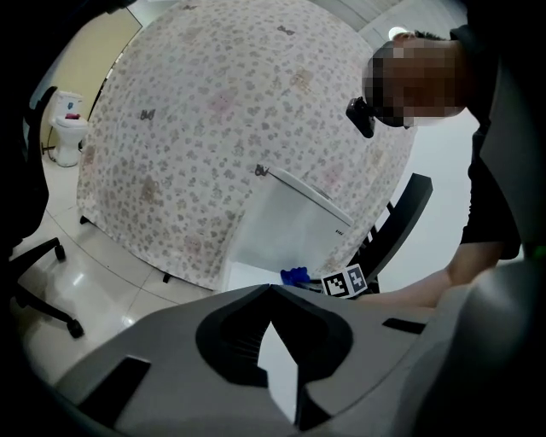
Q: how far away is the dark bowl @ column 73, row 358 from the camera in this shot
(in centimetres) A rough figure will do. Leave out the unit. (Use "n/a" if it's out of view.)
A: n/a
Q: Where along the depth axis is the point at column 209, row 134, counting from the camera (centimetres)? A rough figure will do. Leave out the unit.
A: 42
Q: Tell me how far into the scene the point at column 194, row 146 sits, measured from the camera. (in centimetres) A rough figure will do. Leave out the unit.
A: 43
Q: Locate any cloth and estimate the distance from the camera (centimetres). (Use "n/a" if it's out of view.)
A: column 294, row 276, 40 centimetres
